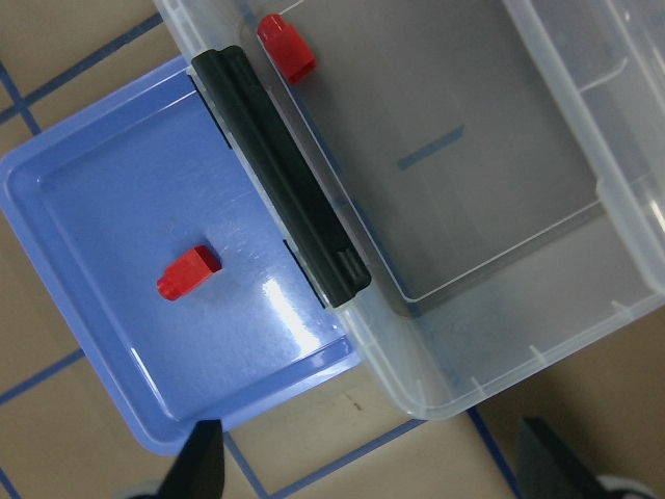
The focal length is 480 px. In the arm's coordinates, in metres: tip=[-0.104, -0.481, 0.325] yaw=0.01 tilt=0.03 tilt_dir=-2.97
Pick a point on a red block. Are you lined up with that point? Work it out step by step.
Red block: at (197, 264)
Going straight down, the gripper lands at: (362, 314)
Gap right in the image ≈ -0.153 m
Gap up in the image ≈ 0.013 m
Image right, in the arm's axes = (cos(yaw), sin(yaw)) = (cos(0.01), sin(0.01)) = (1.000, 0.010)
Image up, in the arm's axes = (-sin(yaw), cos(yaw)) = (-0.010, 1.000)
Move = gap right × image right + gap up × image up = -0.153 × (1.000, 0.010) + 0.013 × (-0.010, 1.000) = (-0.153, 0.011) m
New position = tip + move = (-0.104, -0.481) + (-0.153, 0.011) = (-0.257, -0.470) m
Distance to move = √((-0.153)² + 0.011²) = 0.153 m
Lined up (within 0.02 m)? 0.153 ≥ 0.02, so no
